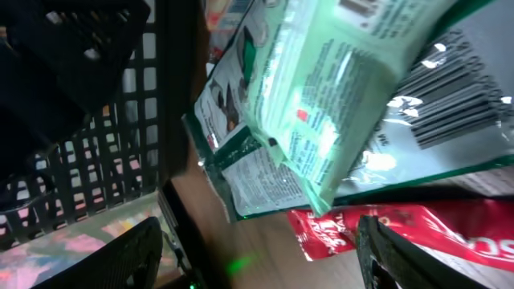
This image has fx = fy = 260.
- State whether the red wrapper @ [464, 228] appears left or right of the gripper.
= right
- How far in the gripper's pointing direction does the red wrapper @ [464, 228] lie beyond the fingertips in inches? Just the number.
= 0.5
